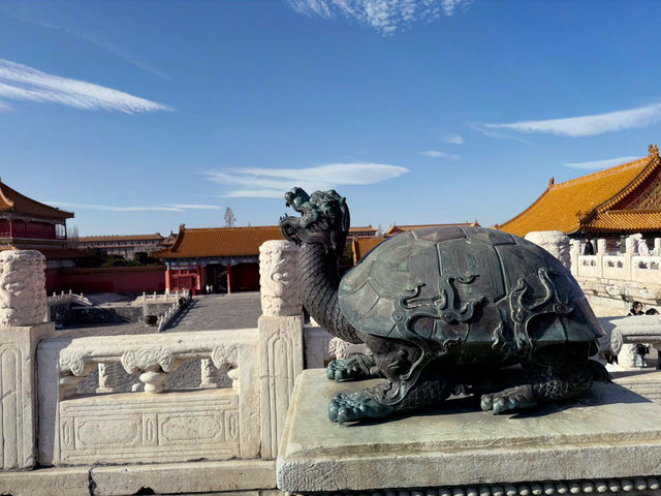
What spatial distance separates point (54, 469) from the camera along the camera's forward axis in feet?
9.55

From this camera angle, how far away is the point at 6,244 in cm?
2188

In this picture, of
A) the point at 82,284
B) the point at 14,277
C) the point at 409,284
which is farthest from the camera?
the point at 82,284

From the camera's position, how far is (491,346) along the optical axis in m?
1.68

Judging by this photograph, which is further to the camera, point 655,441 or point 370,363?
point 370,363

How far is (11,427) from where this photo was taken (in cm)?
293

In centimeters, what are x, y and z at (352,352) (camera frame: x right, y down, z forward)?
(13, 61, 244)

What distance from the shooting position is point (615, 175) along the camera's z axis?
1836 cm

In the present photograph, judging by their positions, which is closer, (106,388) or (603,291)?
(106,388)

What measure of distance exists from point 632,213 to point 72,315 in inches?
976

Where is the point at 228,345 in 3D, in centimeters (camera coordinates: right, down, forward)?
(-74, 71, 301)

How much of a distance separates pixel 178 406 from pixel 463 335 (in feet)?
7.25

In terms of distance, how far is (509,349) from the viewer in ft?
5.54

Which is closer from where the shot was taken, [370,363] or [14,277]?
[370,363]

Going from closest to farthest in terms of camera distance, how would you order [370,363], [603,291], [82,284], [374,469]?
1. [374,469]
2. [370,363]
3. [603,291]
4. [82,284]

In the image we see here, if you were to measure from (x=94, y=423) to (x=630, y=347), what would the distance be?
14.1ft

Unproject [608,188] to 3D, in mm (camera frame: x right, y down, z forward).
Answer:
(11624, -2480, 17359)

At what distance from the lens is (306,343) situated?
3.03 m

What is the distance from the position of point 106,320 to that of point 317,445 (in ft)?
73.9

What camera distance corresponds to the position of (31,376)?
2938 mm

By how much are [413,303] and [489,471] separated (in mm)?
664

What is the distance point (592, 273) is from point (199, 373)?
1070 cm

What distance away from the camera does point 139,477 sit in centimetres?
285
